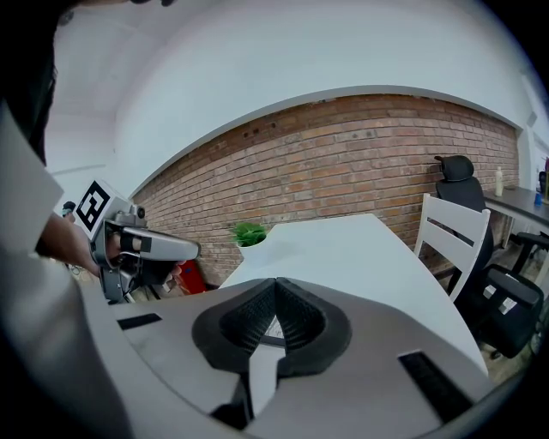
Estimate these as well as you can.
What distance is point (233, 164) from the camera at? Use m.
Answer: About 0.856 meters.
What distance is point (286, 182) from the camera at? Use m.
Answer: About 0.786 meters.
What distance is point (314, 99) from the camera at? Use m.
Answer: About 0.542 meters.
What distance is point (334, 253) from the camera at? Use m.
Answer: About 0.416 meters.
What distance is point (365, 170) from the camera at? Use m.
Answer: About 0.629 meters.
What distance is point (358, 262) from the camera at? Use m.
Answer: About 0.333 meters.
Report the depth value at point (333, 188). Use m.
Answer: About 0.714 meters.
